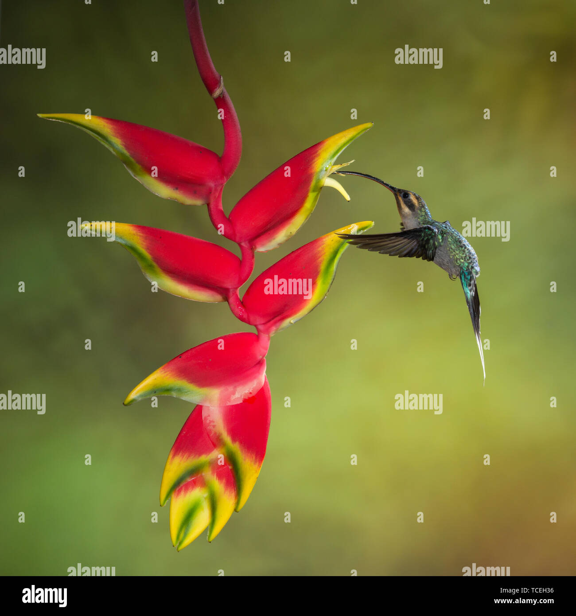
Determine the additional camera distance of the point at (546,53) over the red bract seen at (156,157). Taking the red bract seen at (156,157) as the reference, the point at (546,53) is farther away by 4 in.
I'd like the distance from the camera to the point at (420,348). The camera is separated from the point at (420,348) by 22 in.
Find the depth of the hummingbird. Judging by eye, the hummingbird is 18 in from the camera.
Does the point at (68,372) lie beyond 10 in of the camera? yes
What distance is the point at (524,198) from the camera at? The distance between the lens and the point at (524,198) is 22 in.
